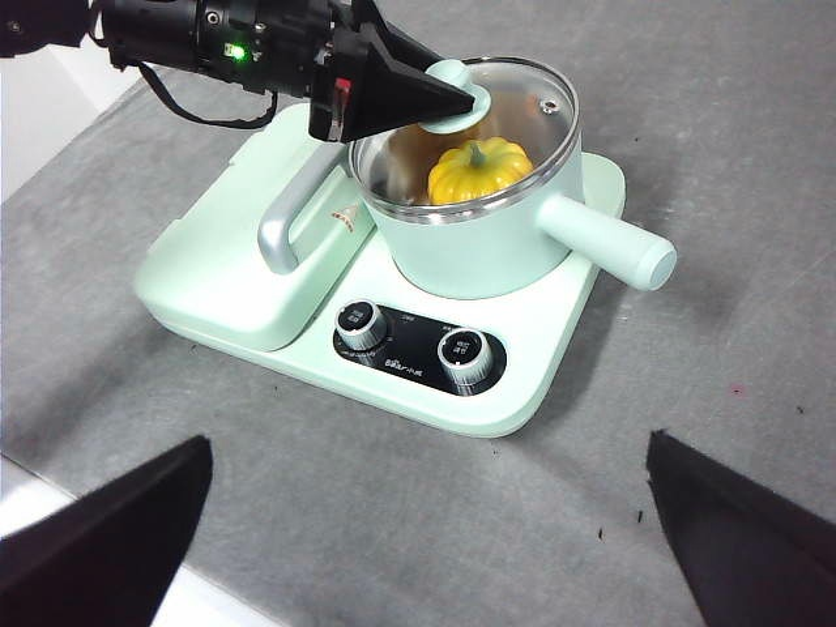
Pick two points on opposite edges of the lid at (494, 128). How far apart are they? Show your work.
Actual size ~ 14.7 cm
Edges: (383, 210), (564, 78)
Size in pixels = sqrt((564 - 383)**2 + (210 - 78)**2) = 224 px
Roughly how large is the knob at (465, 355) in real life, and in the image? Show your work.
Actual size ~ 3.8 cm
Edges: (453, 330), (479, 382)
Size in pixels = sqrt((479 - 453)**2 + (382 - 330)**2) = 58 px
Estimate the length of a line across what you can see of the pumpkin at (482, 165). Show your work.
Actual size ~ 7.4 cm
Edges: (428, 184), (524, 152)
Size in pixels = sqrt((524 - 428)**2 + (184 - 152)**2) = 101 px
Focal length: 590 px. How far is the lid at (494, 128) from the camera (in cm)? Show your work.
Distance from the camera = focal length * actual size / size in pixels = 590 * 14.7 / 224 = 38.7 cm
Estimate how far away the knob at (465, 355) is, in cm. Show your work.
Distance from the camera = focal length * actual size / size in pixels = 590 * 3.8 / 58 = 38.7 cm
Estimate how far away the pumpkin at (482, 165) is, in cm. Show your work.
Distance from the camera = focal length * actual size / size in pixels = 590 * 7.4 / 101 = 43.2 cm
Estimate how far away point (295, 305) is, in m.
0.43
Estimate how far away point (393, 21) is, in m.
0.83
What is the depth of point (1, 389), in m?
0.58
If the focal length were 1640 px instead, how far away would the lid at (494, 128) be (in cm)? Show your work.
Distance from the camera = focal length * actual size / size in pixels = 1640 * 14.7 / 224 = 107.6 cm
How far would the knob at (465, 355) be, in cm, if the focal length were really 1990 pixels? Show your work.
Distance from the camera = focal length * actual size / size in pixels = 1990 * 3.8 / 58 = 130.4 cm
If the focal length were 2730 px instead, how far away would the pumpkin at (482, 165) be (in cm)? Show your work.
Distance from the camera = focal length * actual size / size in pixels = 2730 * 7.4 / 101 = 200.0 cm
